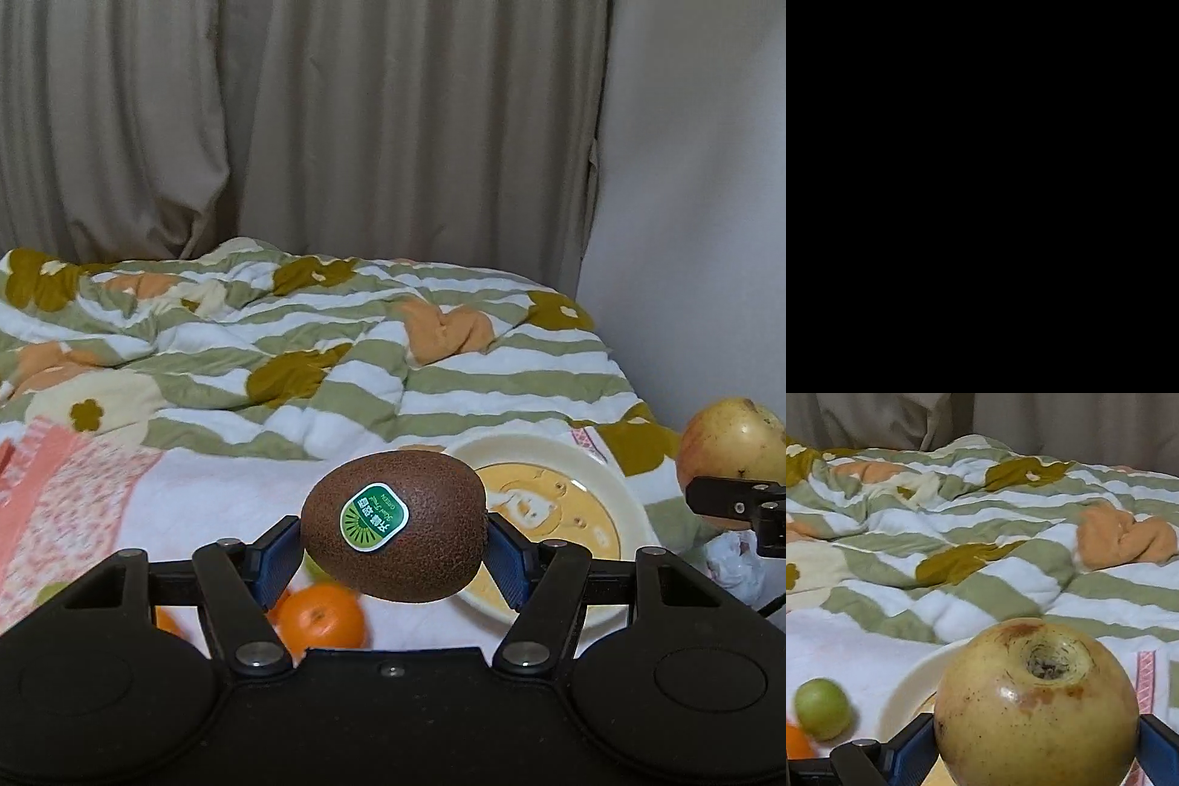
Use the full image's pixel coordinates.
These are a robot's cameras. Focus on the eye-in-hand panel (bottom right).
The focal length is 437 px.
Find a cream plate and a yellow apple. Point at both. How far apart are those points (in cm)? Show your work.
Cream plate: at (903, 693), depth ≈ 35.1 cm
Yellow apple: at (1037, 720), depth ≈ 10.8 cm
Offset across the image ≈ 11.6 cm
Depth offset = 35.1 - 10.8 = 24.3 cm
Total distance = √(offset across the image² + depth offset²) = √(11.6² + 24.3²) = 26.9 cm
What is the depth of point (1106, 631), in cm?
71.1
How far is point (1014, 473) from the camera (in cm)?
117.8
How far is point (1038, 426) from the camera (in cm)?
138.3
